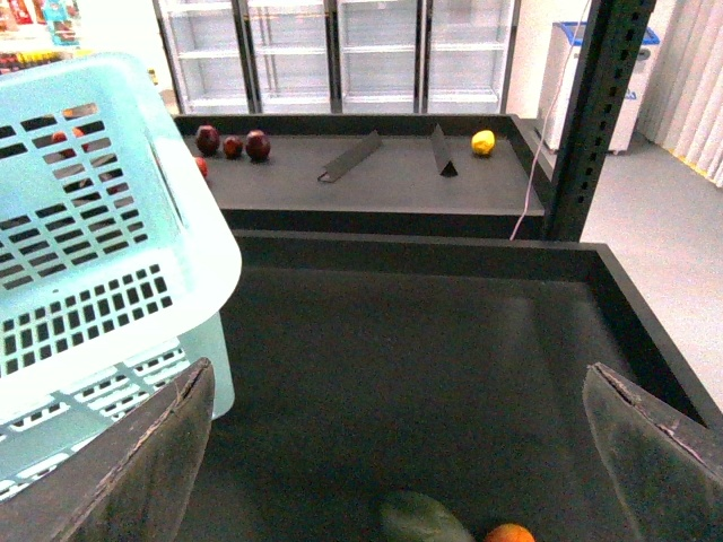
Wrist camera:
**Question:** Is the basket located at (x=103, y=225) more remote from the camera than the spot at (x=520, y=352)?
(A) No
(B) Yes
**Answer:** A

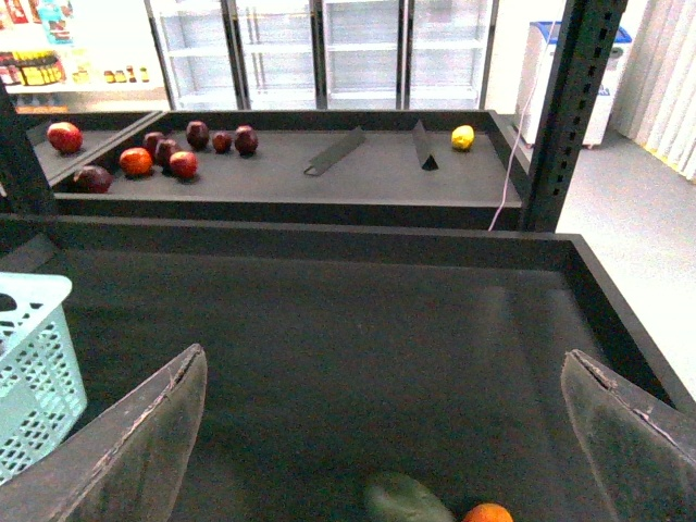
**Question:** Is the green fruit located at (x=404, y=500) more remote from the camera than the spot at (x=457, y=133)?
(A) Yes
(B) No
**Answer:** B

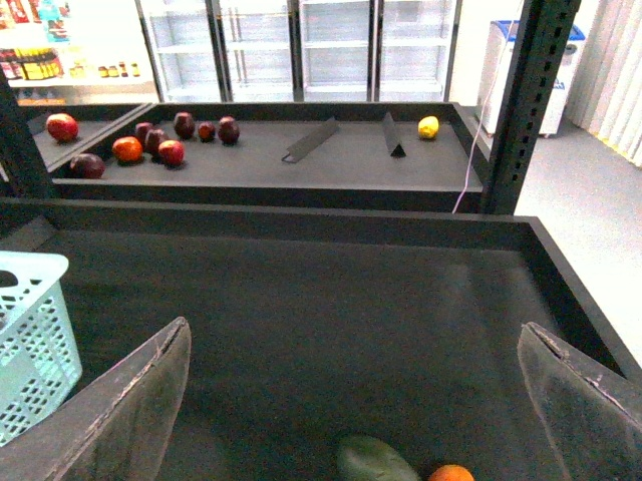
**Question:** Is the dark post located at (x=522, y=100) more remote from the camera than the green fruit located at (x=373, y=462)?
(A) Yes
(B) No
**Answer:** A

